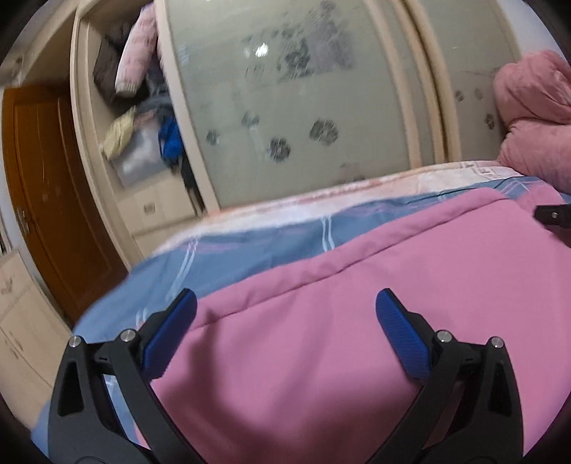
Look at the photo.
Operator: need distance the surface at (317, 247) to the surface at (412, 334)
I need it in cm. Round it.
Robot: 31 cm
Operator: Depth comparison between the surface at (173, 254) and the surface at (317, 247): which is farther?
Robot: the surface at (173, 254)
Operator: The surface at (173, 254) to the surface at (309, 244), how far? I need it in cm. Round it.
Robot: 31 cm
Operator: Give the depth of the surface at (157, 101) relative to the camera. I need it in cm. Round it.
Robot: 68 cm
Operator: depth of the surface at (309, 244)
I need it in cm. Round it.
Robot: 40 cm
